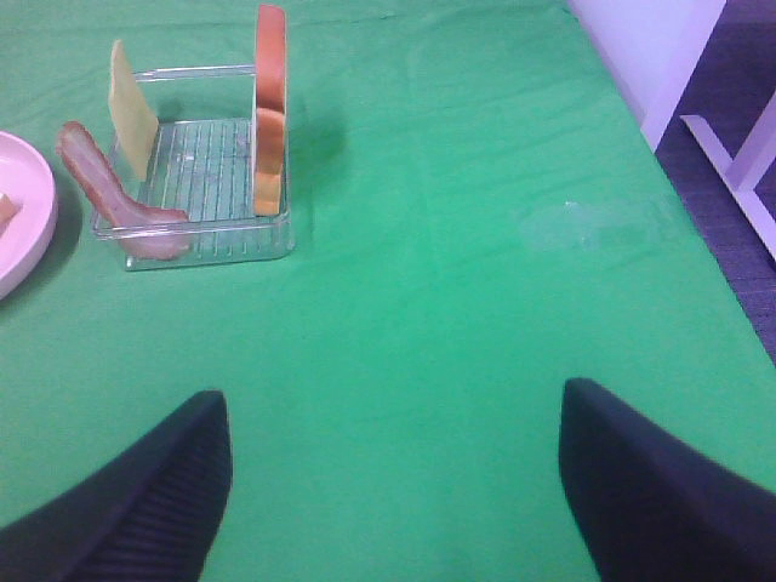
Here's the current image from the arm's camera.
Operator: Side of the bacon strip at (79, 152) with respect to the end effector: left or right?
Robot: left
Operator: In the approach direction, what's the distance between the fingertips and the bacon strip at (79, 152) (centimeters)?
Robot: 30.5 cm
